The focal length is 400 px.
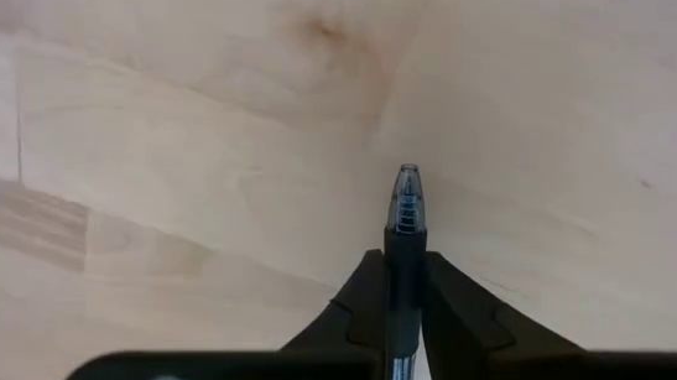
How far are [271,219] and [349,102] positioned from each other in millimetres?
43

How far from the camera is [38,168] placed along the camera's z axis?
0.413ft

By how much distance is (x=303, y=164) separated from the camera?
0.377ft

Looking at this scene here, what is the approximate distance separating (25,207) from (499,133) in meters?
0.147

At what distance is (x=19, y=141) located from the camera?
0.123 meters

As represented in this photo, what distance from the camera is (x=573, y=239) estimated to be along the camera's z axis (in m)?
0.114

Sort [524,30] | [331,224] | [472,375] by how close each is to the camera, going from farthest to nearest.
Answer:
[331,224]
[524,30]
[472,375]

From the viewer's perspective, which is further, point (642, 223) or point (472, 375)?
point (642, 223)

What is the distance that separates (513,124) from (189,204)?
0.097 meters

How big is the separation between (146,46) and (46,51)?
2.8 centimetres

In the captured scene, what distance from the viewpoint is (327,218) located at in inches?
4.77

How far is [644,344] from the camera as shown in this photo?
0.414ft

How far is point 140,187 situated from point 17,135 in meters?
0.037

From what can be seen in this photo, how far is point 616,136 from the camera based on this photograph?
101mm

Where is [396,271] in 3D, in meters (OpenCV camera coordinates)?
(0.014, 0.020, 0.095)

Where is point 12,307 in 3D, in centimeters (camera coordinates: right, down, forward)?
(-11.9, 4.3, 15.1)

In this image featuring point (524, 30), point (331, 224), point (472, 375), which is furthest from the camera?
point (331, 224)

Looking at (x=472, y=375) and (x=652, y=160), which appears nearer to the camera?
(x=472, y=375)

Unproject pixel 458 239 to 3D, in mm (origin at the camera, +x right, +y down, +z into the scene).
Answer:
(36, 15, 119)

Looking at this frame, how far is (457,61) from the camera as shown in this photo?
3.90 inches

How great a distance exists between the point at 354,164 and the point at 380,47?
1.25 inches

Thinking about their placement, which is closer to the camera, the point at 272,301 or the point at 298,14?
the point at 298,14

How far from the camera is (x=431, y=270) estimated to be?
89 millimetres
